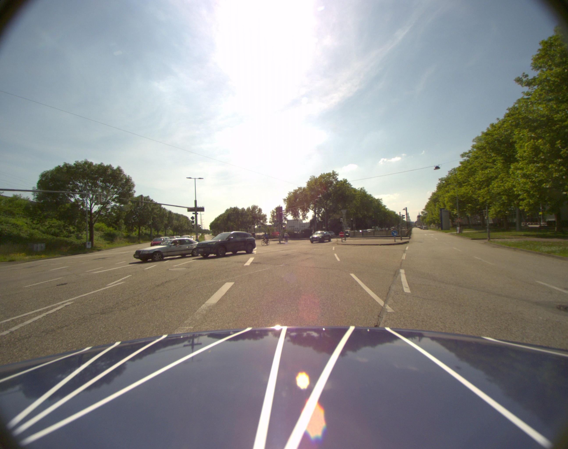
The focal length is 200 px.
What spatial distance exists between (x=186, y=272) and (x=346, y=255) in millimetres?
9015

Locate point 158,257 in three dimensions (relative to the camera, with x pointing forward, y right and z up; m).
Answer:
(12.44, -7.87, -1.92)

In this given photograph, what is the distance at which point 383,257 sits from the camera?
11.6 m

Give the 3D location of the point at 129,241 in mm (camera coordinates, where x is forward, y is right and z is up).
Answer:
(43148, -33702, -3258)

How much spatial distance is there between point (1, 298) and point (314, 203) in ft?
156

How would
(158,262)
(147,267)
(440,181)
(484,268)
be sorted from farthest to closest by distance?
(440,181)
(158,262)
(147,267)
(484,268)

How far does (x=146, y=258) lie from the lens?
11920mm

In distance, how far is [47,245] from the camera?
82.5 feet

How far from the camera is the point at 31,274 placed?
10.6m

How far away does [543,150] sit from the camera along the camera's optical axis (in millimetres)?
13061

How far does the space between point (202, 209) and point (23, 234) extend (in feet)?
77.3

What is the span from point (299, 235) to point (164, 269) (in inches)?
1607

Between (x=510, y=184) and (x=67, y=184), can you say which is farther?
(x=67, y=184)

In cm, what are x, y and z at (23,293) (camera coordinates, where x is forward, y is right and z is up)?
(619, -810, -208)

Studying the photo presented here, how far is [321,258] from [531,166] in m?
16.4

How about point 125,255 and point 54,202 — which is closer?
point 125,255

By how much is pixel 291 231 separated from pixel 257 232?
12.2 meters

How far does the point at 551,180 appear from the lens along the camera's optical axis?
13.5 metres

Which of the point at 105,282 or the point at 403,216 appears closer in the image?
the point at 105,282

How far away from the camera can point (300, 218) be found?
51300mm

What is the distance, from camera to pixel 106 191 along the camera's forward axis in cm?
3027

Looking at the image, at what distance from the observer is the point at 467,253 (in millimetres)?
13291

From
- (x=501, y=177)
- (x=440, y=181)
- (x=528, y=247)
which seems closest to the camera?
(x=528, y=247)
